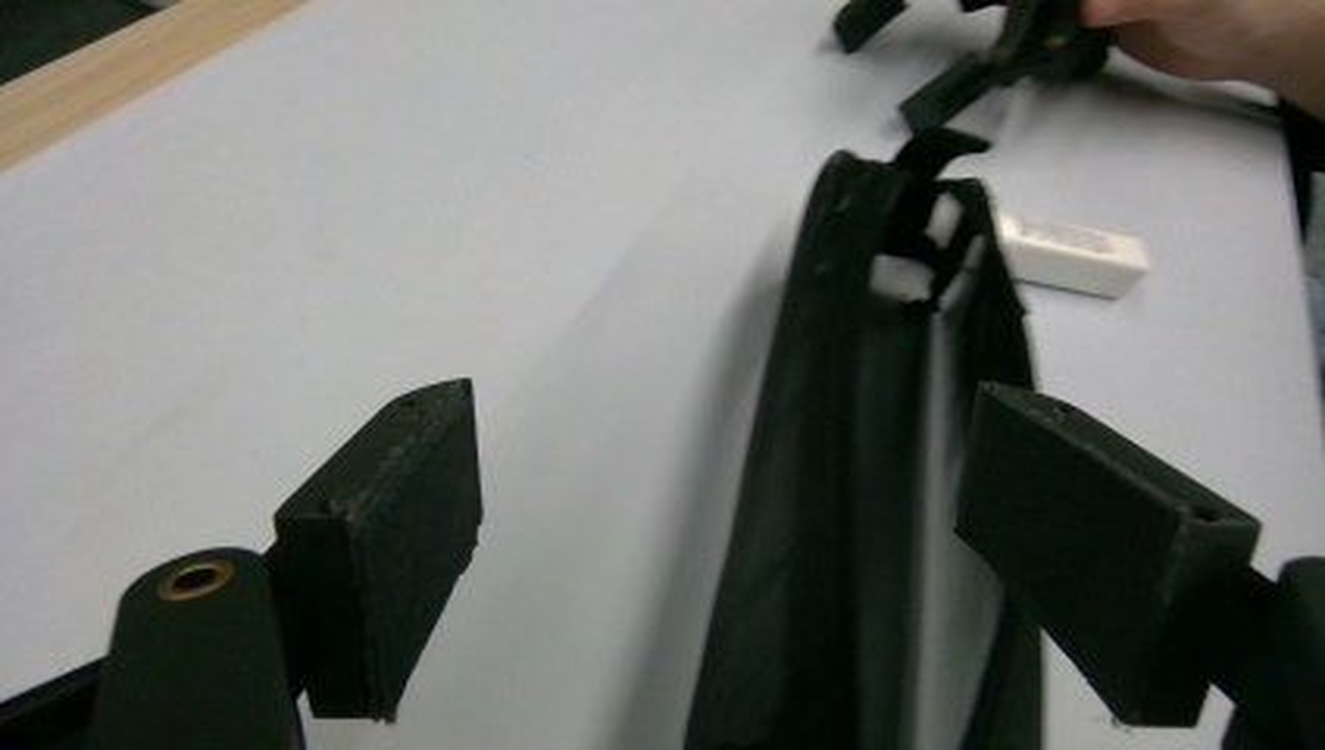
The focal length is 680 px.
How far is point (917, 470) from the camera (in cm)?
22.4
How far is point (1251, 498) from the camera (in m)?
0.227
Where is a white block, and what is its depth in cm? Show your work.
Position in the image: (1073, 254)
Endpoints: (1063, 287), (1076, 226)
Size in pixels = sqrt((1076 - 1063)**2 + (287 - 226)**2) = 62 px
Actual size ~ 2.4 cm
Distance = focal length * actual size / size in pixels = 680 * 2.4 / 62 = 26.3 cm
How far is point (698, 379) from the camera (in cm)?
24.2
